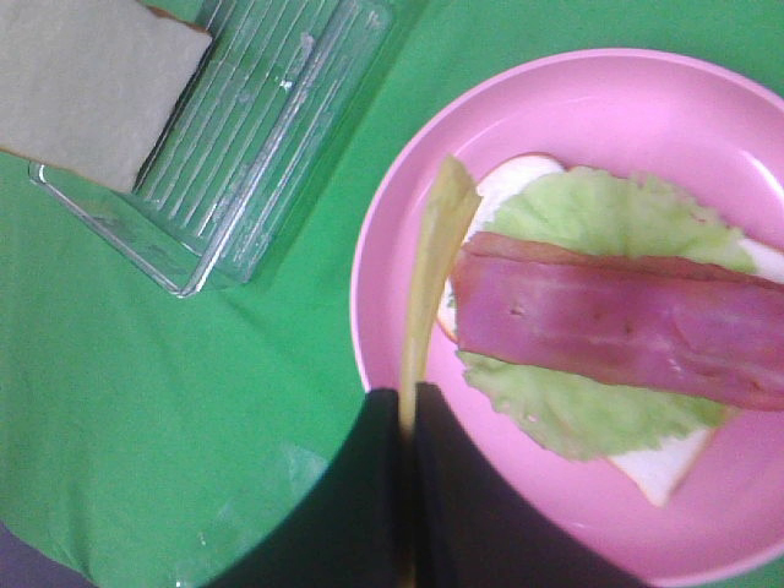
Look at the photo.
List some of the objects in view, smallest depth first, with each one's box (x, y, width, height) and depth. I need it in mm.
- bacon slice: [451, 233, 333, 177]; 228 mm
- white bread slice: [439, 154, 345, 353]; 238 mm
- green lettuce leaf: [458, 167, 297, 292]; 253 mm
- pink bowl: [352, 49, 432, 537]; 255 mm
- white bread slice: [0, 0, 211, 192]; 325 mm
- clear plastic tray: [29, 0, 370, 296]; 348 mm

